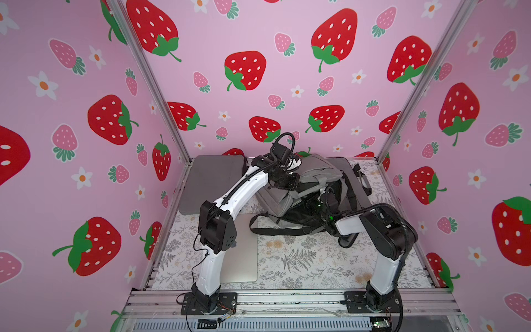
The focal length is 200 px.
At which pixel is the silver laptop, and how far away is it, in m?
(240, 265), 0.868 m
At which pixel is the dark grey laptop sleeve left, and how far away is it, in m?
(209, 176), 1.201 m
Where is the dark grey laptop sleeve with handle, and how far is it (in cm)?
(353, 195), 94.7 cm
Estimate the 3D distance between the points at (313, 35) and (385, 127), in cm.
62.5
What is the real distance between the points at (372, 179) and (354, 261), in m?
0.50
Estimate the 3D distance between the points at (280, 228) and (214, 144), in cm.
62.7
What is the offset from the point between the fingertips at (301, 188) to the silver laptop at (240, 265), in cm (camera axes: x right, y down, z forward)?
-25.9, 33.0, 1.5
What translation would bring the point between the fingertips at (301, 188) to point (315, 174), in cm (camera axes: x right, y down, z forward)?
6.1, -5.8, -0.9
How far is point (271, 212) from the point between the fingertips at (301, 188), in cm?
16.2
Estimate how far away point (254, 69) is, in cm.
88.1
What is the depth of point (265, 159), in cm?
65.0
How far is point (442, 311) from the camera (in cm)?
74.0
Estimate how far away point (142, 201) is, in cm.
84.7
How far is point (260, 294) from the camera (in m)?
0.79
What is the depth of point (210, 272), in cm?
59.8
